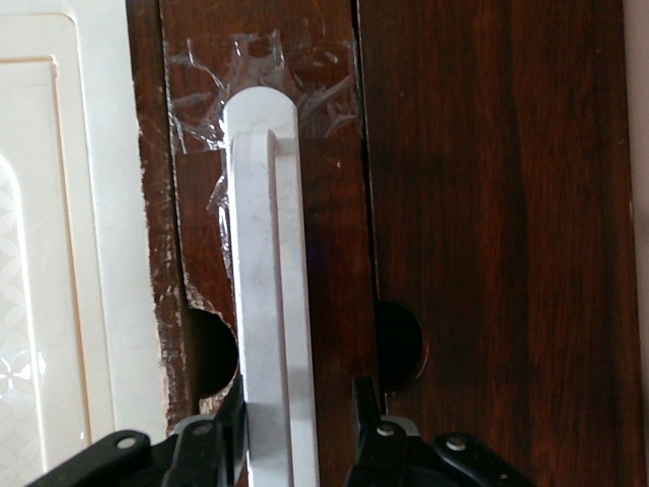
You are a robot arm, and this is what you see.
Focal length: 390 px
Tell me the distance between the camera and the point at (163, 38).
16.1 centimeters
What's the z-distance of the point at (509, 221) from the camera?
16.7 centimeters
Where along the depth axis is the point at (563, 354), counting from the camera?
17.0 centimeters
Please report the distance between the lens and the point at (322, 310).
16.5 centimeters
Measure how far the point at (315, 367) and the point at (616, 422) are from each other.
13.4 centimeters
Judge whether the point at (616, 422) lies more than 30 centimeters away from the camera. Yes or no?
no
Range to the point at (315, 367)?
16.6 centimeters
